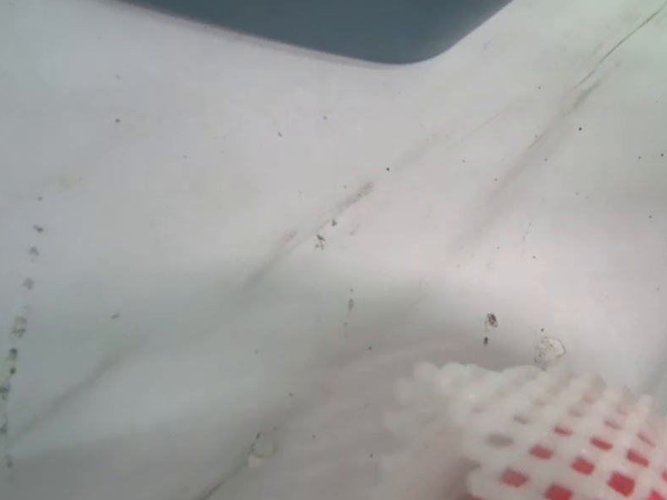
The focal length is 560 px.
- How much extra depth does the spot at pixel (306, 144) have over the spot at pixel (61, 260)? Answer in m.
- 0.024 m
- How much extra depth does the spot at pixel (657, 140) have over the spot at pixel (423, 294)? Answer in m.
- 0.052 m
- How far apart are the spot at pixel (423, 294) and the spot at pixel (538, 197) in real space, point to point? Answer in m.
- 0.057 m
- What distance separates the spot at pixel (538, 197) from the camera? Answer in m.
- 0.183 m
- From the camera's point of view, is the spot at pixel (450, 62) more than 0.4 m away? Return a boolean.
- False
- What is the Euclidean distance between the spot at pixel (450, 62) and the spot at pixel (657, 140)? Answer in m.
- 0.102 m
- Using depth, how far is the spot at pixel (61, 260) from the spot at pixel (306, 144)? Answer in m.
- 0.062 m
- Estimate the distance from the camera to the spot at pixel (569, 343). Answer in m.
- 0.176 m
